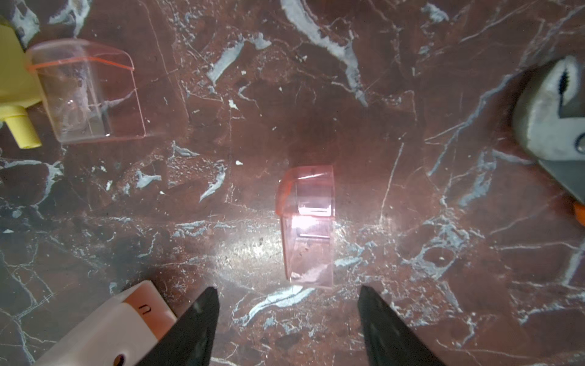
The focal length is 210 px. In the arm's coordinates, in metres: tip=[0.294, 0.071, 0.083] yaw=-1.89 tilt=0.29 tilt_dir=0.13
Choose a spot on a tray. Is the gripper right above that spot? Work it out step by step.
Tray: at (308, 228)
Where the gripper would land: (300, 228)
Gap right in the image ~ 0.006 m
Gap up in the image ~ 0.000 m
Image right, in the arm's axes = (cos(yaw), sin(yaw)) = (cos(-1.89), sin(-1.89)) = (-0.314, -0.949)
Image up, in the arm's axes = (-sin(yaw), cos(yaw)) = (0.949, -0.314)
Move = gap right * image right + gap up * image up = 0.006 * (-0.314, -0.949) + 0.000 * (0.949, -0.314) = (-0.002, -0.006) m
Target = tip + move = (0.294, 0.071) + (-0.002, -0.006) = (0.292, 0.065) m
Distance to move = sqrt((-0.002)**2 + (-0.006)**2) = 0.006 m
Lined up (within 0.02 m)? 0.006 < 0.02, so yes
